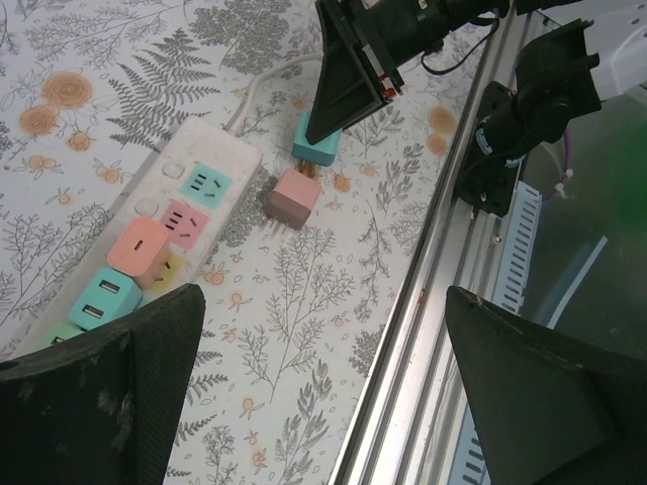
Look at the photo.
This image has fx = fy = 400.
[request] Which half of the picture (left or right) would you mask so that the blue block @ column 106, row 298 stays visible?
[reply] Right
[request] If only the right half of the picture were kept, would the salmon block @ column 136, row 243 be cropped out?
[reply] Yes
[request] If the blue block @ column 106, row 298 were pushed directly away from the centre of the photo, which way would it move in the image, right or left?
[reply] Left
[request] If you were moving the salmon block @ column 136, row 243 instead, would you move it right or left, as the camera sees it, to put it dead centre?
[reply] Right
